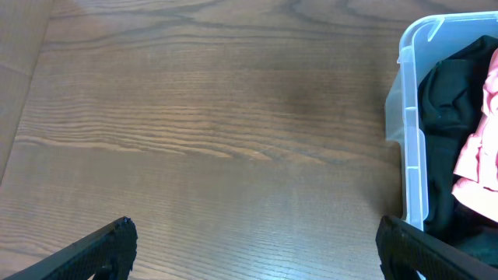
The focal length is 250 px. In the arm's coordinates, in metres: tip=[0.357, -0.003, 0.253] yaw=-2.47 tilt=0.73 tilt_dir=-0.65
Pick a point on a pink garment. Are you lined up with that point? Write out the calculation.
Pink garment: pixel (475, 191)
Going straight down, the gripper lands at: (290, 211)
Error right in the picture ≈ 0.173 m
Error up in the picture ≈ 0.023 m
Picture right, in the arm's axes = (cos(yaw), sin(yaw)) = (cos(-2.47), sin(-2.47)) = (-0.783, -0.622)
Picture up, in the arm's axes = (-sin(yaw), cos(yaw)) = (0.622, -0.783)
Move = error right * picture right + error up * picture up = 0.173 * (-0.783, -0.622) + 0.023 * (0.622, -0.783) = (-0.121, -0.126) m
Target = tip + move = (0.357, -0.003) + (-0.121, -0.126) = (0.236, -0.129) m
Distance to move = sqrt((-0.121)^2 + (-0.126)^2) = 0.175 m
Lined up (within 0.02 m)? 0.175 >= 0.02, so no
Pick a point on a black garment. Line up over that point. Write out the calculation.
Black garment: pixel (450, 88)
Going straight down, the gripper lands at: (290, 211)
Error right in the picture ≈ 0.168 m
Error up in the picture ≈ 0.125 m
Picture right, in the arm's axes = (cos(yaw), sin(yaw)) = (cos(-2.47), sin(-2.47)) = (-0.783, -0.622)
Picture up, in the arm's axes = (-sin(yaw), cos(yaw)) = (0.622, -0.783)
Move = error right * picture right + error up * picture up = 0.168 * (-0.783, -0.622) + 0.125 * (0.622, -0.783) = (-0.054, -0.202) m
Target = tip + move = (0.357, -0.003) + (-0.054, -0.202) = (0.303, -0.205) m
Distance to move = sqrt((-0.054)^2 + (-0.202)^2) = 0.209 m
Lined up before moving (within 0.02 m)? 0.209 >= 0.02, so no
